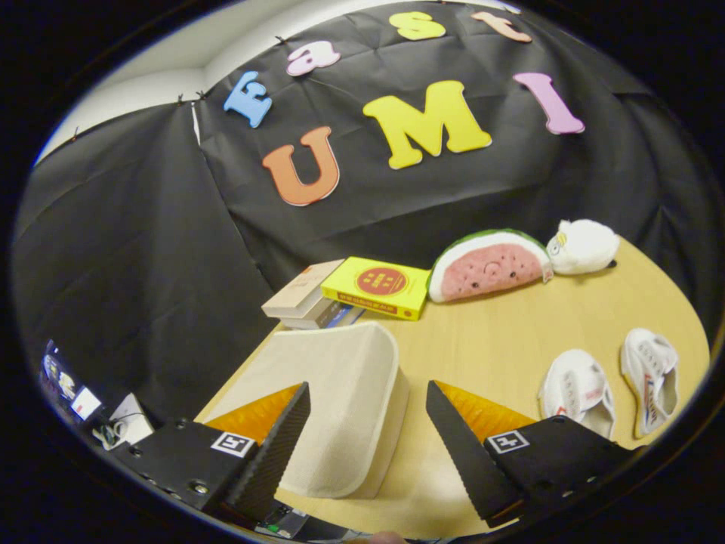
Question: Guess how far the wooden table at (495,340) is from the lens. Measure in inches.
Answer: 15 inches.

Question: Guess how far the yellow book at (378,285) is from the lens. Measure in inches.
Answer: 24 inches.

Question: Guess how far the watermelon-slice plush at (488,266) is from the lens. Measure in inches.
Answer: 19 inches.

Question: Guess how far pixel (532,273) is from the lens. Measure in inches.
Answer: 18 inches.

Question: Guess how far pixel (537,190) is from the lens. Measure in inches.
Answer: 24 inches.

